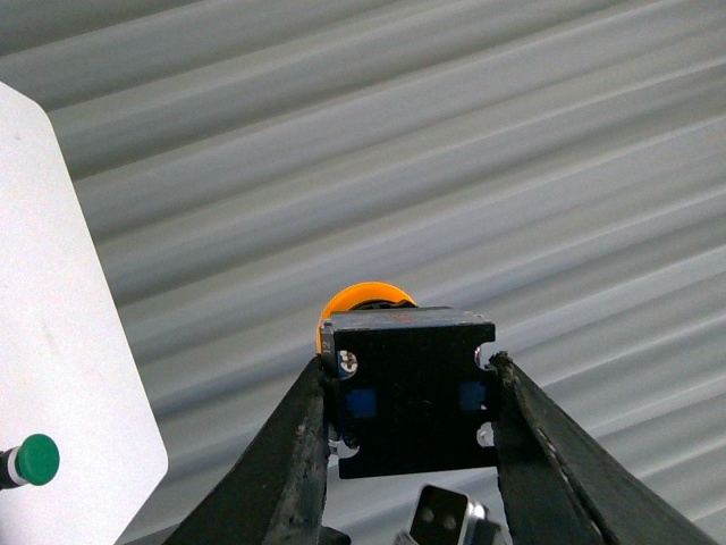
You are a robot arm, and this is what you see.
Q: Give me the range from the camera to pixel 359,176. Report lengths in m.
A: 0.926 m
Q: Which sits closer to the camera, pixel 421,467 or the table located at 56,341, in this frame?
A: pixel 421,467
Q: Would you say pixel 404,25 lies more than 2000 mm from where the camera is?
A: no
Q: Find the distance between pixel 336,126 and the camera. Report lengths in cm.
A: 93.2 cm
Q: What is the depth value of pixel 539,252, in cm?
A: 94.4 cm
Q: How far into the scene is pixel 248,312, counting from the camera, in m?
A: 0.888 m
